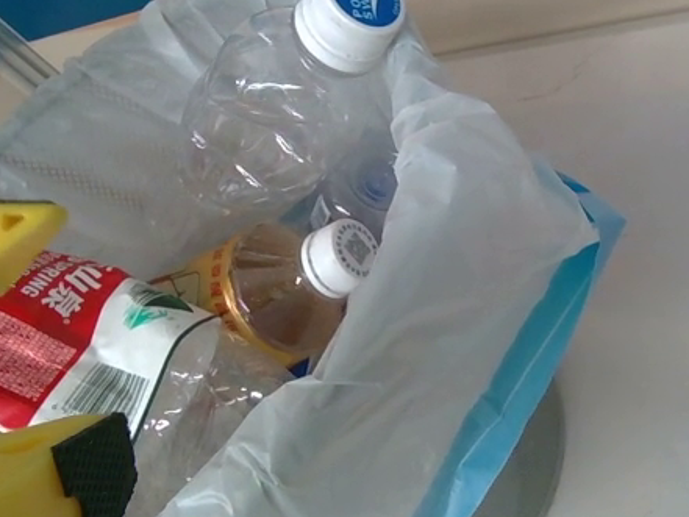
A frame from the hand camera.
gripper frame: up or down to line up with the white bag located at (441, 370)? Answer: down
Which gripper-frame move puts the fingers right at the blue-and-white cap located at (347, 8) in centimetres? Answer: 2.5 left, 4.8 up, 12.6 forward
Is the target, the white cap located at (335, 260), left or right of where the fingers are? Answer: left
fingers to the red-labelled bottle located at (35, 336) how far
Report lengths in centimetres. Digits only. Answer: 19.9
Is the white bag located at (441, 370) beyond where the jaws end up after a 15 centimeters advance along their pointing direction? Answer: no
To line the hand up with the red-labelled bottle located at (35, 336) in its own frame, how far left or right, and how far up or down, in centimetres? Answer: 14.8 left, 6.7 down
